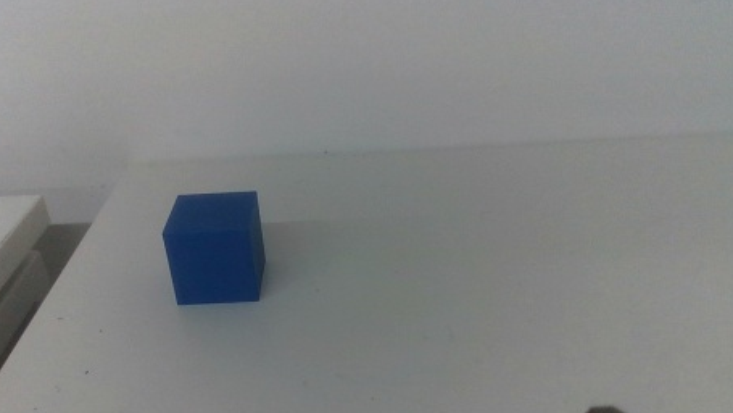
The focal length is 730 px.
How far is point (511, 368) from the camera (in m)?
0.372
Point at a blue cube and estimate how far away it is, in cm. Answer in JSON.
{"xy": [215, 247], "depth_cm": 41.0}
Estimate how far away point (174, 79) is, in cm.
58.7
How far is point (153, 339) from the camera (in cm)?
41.2
